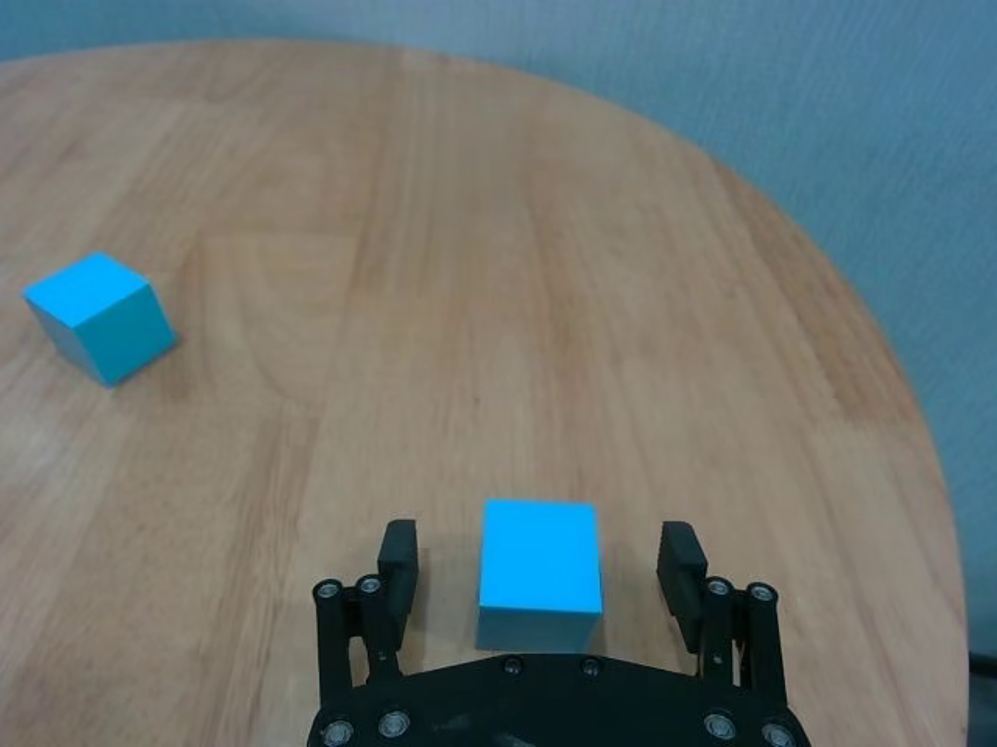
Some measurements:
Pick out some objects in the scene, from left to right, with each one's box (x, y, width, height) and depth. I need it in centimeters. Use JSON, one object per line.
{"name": "blue cube", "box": [23, 254, 151, 132], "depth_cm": 20.9}
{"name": "blue cube", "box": [477, 500, 126, 152], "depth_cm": 15.2}

